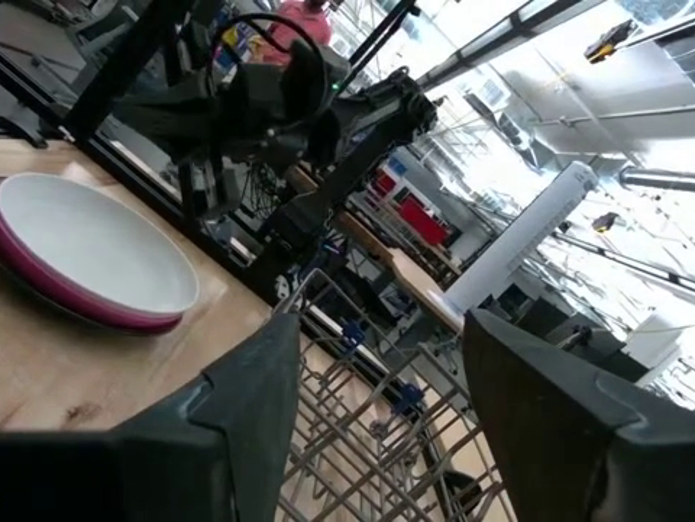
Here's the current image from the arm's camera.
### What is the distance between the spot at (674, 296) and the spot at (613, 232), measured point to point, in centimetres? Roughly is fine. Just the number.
88

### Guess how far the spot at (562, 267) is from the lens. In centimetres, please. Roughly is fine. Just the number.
550

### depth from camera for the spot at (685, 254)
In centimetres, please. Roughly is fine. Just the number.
488

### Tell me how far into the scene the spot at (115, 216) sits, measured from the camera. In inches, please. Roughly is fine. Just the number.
21

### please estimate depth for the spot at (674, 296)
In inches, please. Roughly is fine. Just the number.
195

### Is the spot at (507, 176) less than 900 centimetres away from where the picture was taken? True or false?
true

